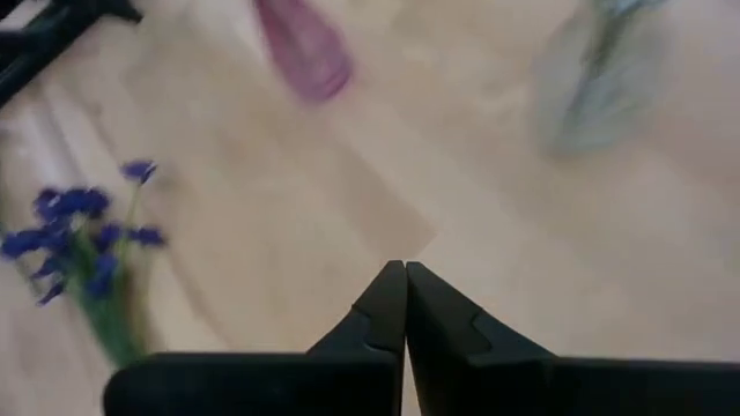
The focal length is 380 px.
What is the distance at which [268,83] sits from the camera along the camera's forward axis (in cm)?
39.6

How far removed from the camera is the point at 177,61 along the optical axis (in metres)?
0.447

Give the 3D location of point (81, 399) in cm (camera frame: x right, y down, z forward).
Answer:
(-25.6, 16.7, 32.5)

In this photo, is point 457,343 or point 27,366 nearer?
point 457,343

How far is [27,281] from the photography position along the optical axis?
15.53 inches

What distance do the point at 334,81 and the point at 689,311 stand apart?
31.9 cm

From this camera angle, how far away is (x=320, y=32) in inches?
14.54

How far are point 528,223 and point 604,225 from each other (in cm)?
4.7

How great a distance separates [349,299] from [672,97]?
278 millimetres

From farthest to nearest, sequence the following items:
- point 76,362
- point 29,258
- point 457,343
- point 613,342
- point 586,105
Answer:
point 29,258
point 76,362
point 586,105
point 613,342
point 457,343

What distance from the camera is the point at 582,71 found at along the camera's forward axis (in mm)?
301

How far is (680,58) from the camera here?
0.279 m

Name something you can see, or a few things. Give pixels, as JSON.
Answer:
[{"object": "clear vase", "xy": [590, 94]}]

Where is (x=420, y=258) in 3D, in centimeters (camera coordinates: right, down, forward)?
(3.6, 3.6, 28.0)

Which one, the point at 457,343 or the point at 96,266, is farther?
the point at 96,266

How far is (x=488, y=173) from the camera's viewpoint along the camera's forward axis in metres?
0.286

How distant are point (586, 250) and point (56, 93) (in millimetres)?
651

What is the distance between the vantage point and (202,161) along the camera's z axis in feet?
1.254
